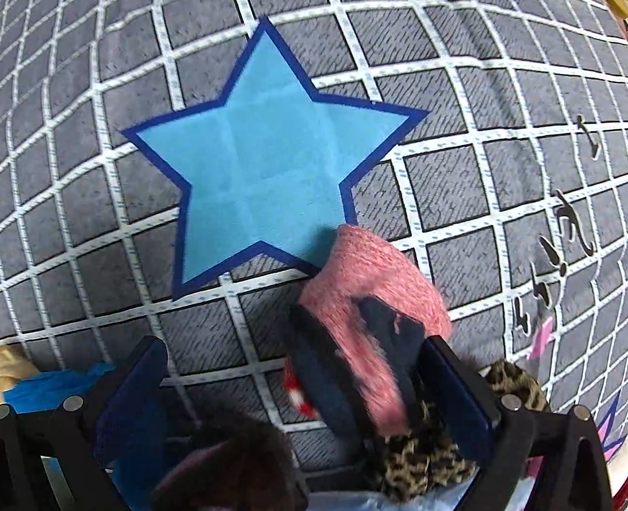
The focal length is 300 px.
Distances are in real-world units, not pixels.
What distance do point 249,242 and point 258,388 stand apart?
0.07m

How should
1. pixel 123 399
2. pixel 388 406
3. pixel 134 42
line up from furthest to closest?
pixel 134 42 → pixel 388 406 → pixel 123 399

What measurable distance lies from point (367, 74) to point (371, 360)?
0.13 metres

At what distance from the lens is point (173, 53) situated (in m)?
0.12

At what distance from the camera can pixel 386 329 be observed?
9.6 centimetres

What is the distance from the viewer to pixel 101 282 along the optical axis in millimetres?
131

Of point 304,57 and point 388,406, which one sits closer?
point 388,406

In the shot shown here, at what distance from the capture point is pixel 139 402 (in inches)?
3.02

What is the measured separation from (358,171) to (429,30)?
9.9 centimetres

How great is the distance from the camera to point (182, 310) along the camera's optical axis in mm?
134

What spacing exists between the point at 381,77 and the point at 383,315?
111 mm

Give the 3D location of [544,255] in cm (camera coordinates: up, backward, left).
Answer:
(-0.1, -13.7, -13.6)

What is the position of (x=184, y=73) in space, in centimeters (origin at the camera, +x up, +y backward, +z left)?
(9.3, -12.1, 6.4)

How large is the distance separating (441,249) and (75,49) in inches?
10.08

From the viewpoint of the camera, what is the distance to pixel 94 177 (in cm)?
12.4

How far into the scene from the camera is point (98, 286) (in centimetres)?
13.1

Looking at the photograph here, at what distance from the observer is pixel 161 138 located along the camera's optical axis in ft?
0.41

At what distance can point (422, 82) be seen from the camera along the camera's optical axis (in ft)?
0.41

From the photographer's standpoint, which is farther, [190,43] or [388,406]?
[190,43]

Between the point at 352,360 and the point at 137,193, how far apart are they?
124mm

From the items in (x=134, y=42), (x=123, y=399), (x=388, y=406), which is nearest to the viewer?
(x=123, y=399)

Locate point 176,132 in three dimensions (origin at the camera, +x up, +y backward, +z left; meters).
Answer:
(0.060, -0.125, 0.066)
